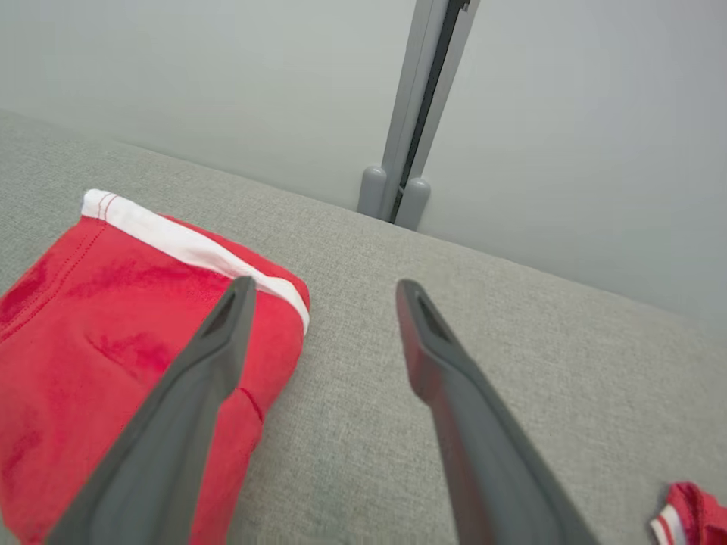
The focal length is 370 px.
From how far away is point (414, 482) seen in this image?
18.9 centimetres

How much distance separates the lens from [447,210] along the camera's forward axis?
61.0 cm

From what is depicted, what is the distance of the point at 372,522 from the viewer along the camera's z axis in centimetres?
17.4

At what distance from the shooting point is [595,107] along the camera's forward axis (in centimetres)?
44.3

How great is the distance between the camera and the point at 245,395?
0.549 ft

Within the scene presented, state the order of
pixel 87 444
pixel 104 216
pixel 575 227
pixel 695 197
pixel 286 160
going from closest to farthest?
1. pixel 87 444
2. pixel 104 216
3. pixel 695 197
4. pixel 575 227
5. pixel 286 160

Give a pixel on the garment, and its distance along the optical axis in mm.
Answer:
(98, 340), 163 mm

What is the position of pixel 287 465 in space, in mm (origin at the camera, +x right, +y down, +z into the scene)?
(-38, 97, 183)

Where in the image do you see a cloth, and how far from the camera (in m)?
(702, 521), 0.184 m

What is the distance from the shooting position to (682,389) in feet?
0.866

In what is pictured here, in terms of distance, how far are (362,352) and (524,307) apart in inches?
5.39

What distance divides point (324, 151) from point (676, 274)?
55.0cm

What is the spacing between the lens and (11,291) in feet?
0.566

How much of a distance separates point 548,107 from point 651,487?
0.408m

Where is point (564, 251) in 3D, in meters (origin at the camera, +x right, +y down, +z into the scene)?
(0.306, -0.033, 0.592)

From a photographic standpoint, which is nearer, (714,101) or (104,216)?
(104,216)

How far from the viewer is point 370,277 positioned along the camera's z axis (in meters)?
0.283

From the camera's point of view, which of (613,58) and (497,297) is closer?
(497,297)

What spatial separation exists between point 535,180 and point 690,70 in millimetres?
189
